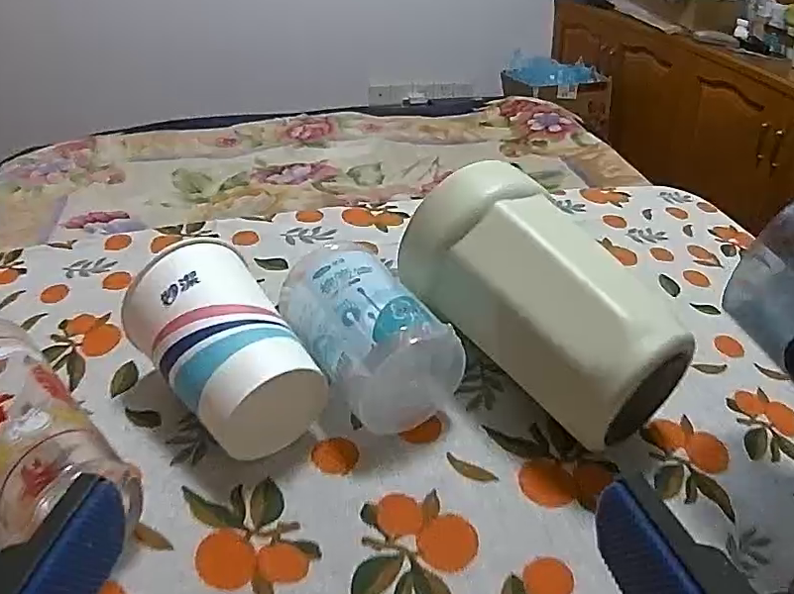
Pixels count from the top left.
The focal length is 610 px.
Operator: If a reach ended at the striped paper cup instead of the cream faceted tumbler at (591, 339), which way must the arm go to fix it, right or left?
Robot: right
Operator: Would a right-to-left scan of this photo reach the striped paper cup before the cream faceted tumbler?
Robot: no
